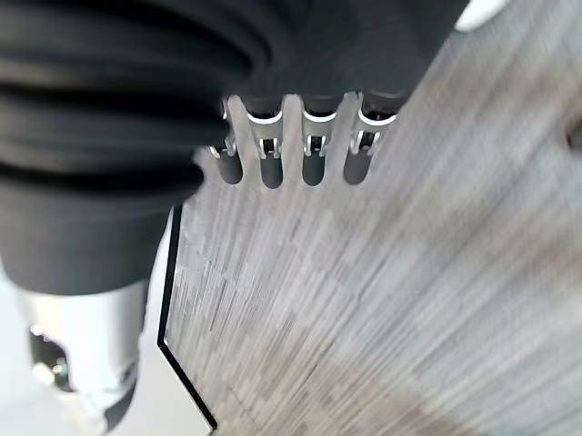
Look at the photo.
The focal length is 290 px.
which is deeper the point at (x=274, y=183) or the point at (x=566, y=233)
=> The point at (x=566, y=233)
I'd like the distance from the camera to the point at (x=225, y=283).
=> 1021 millimeters
Is the point at (x=406, y=383) nearer than 1300 millimeters to the camera or not? Reply YES or NO.
=> YES
Is the point at (x=523, y=239) more in the foreground than the point at (x=233, y=368)? Reply YES or NO.
=> YES
How far from the camera would you say the point at (x=548, y=316) is?
=> 479 millimeters
